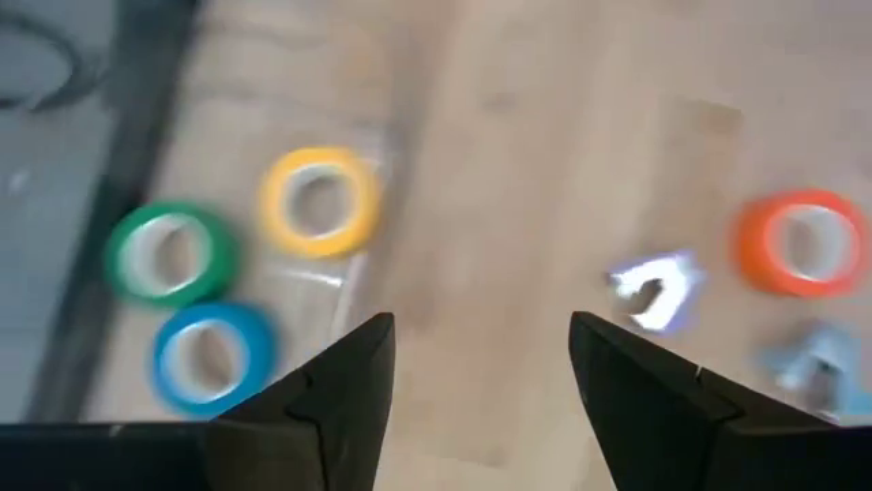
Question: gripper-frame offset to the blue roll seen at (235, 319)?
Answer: Left 122 millimeters, down 62 millimeters, forward 116 millimeters.

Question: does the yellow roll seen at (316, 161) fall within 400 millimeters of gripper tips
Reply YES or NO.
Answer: YES.

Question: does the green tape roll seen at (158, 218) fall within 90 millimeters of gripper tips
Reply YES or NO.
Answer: NO.

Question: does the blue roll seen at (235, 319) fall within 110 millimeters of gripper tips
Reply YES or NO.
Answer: NO.

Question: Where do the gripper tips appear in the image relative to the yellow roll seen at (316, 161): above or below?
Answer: Below.

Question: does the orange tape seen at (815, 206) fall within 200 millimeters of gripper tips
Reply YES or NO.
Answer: NO.

